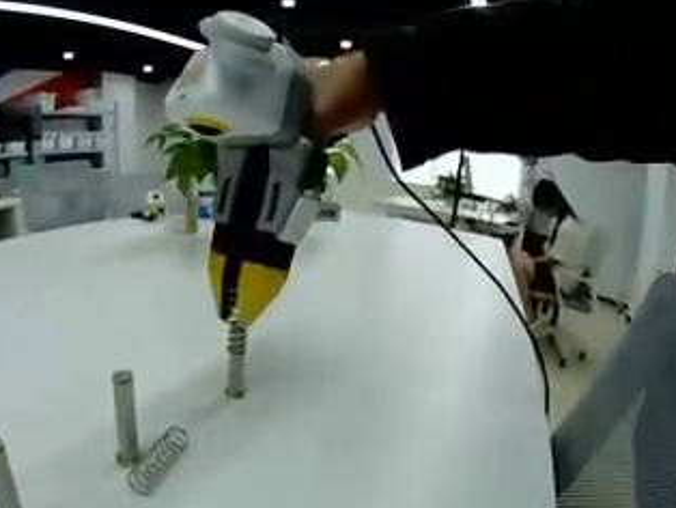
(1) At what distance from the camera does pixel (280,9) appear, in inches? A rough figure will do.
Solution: Its depth is about 188 in.
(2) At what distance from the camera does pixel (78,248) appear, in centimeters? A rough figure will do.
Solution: Estimated at 86 cm.
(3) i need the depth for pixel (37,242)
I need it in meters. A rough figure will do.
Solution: Around 0.94 m.
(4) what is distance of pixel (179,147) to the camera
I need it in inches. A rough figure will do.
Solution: 34 in or so.
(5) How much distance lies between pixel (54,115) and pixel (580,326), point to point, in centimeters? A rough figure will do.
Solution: Just about 664 cm.
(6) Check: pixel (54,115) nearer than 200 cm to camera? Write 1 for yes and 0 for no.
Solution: 0
